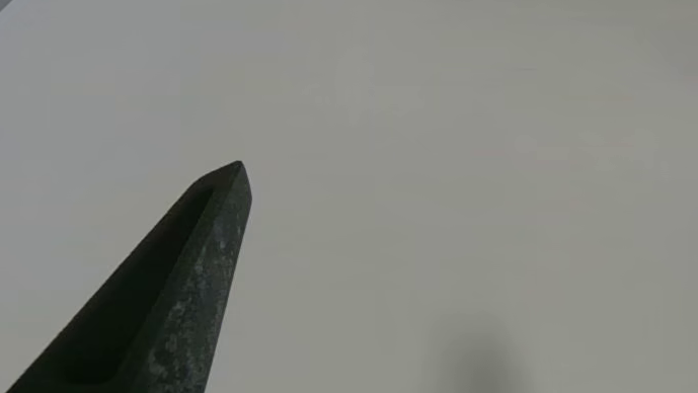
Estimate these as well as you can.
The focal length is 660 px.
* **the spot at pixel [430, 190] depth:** 25 centimeters
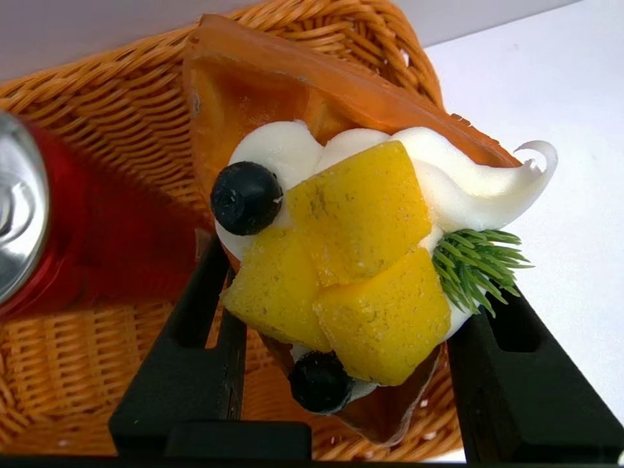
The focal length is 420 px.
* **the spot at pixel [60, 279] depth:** 11 centimeters
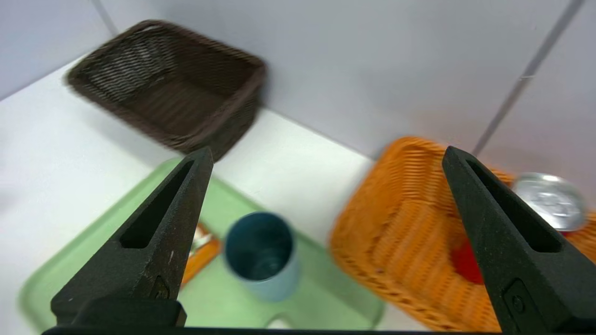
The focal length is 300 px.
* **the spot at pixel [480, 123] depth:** 32 centimeters
